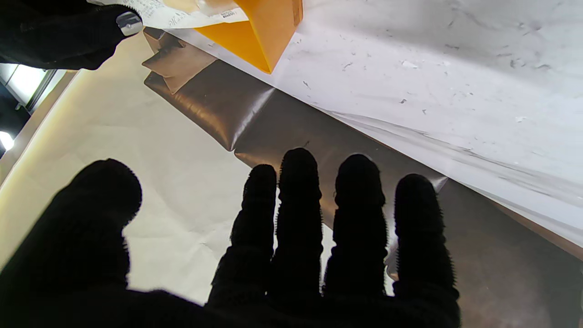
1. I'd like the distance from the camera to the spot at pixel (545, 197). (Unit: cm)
27.0 centimetres
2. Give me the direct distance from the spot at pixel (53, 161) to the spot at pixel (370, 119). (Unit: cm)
90.8 centimetres
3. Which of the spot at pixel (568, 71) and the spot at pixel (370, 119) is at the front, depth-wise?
The spot at pixel (568, 71)
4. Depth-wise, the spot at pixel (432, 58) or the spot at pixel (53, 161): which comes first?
The spot at pixel (432, 58)
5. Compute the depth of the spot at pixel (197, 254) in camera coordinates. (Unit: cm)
52.9 centimetres
